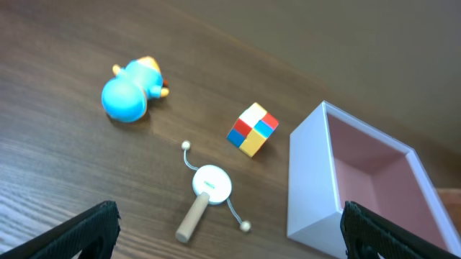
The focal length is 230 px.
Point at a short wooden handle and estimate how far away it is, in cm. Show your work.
Location: (184, 231)
Edges: (179, 240), (206, 193)
Size in the image = √((206 − 179)² + (240 − 193)²) = 54 px
Actual size ≈ 5.8 cm
Distance = focal length × actual size / size in the image = 230 × 5.8 / 54 = 24.7 cm
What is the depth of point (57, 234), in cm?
6.5
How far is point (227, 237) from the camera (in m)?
0.267
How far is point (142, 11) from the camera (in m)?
0.489
